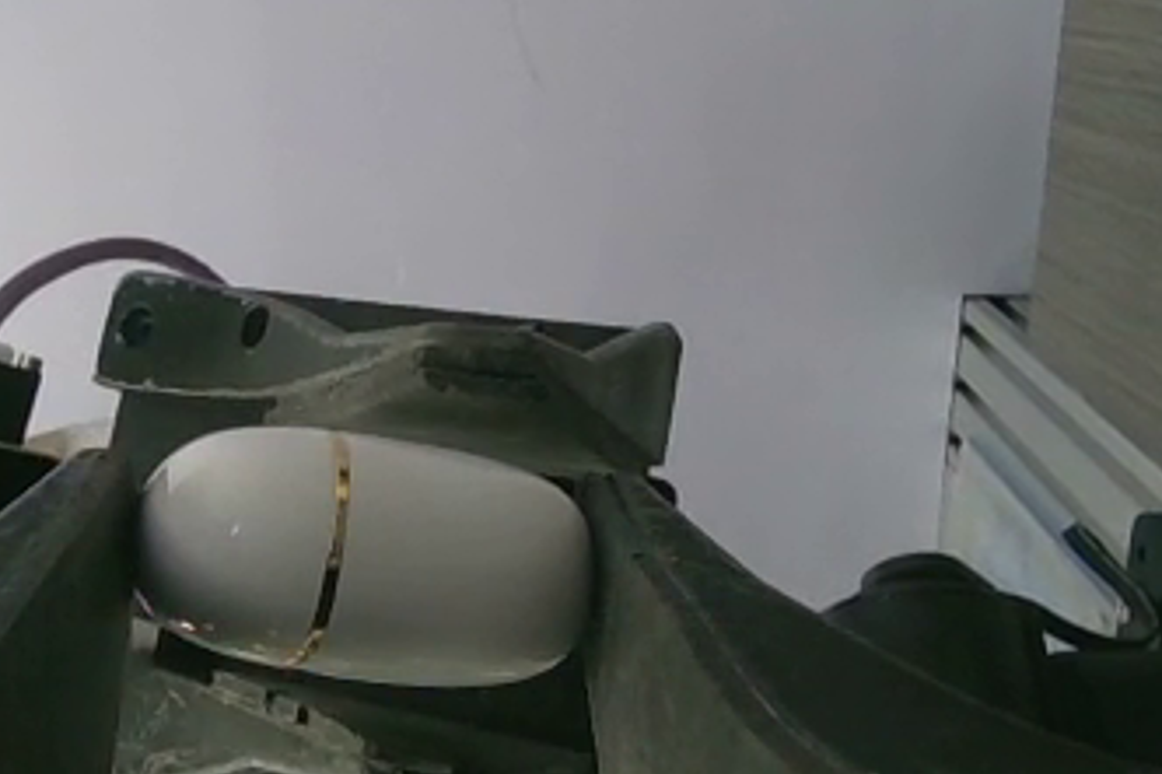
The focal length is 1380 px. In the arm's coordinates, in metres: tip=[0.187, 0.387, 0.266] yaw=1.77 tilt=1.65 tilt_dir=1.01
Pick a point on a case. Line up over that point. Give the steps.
Case: pixel (362, 562)
Going straight down, the gripper lands: right of the picture
Gap right in the picture: about -0.020 m
Gap up in the picture: about 0.001 m
Picture right, in the arm's axes = (cos(yaw), sin(yaw)) = (cos(1.77), sin(1.77)) = (-0.198, 0.980)
Picture up, in the arm's axes = (-sin(yaw), cos(yaw)) = (-0.980, -0.198)
Move = gap right * picture right + gap up * picture up = -0.020 * (-0.198, 0.980) + 0.001 * (-0.980, -0.198) = (0.003, -0.020) m
Goal = tip + move = (0.187, 0.387) + (0.003, -0.020) = (0.190, 0.367) m
Distance to move = sqrt(0.003^2 + (-0.020)^2) = 0.02022 m
Lined up already (within 0.02 m)? 0.02022 >= 0.02, so no
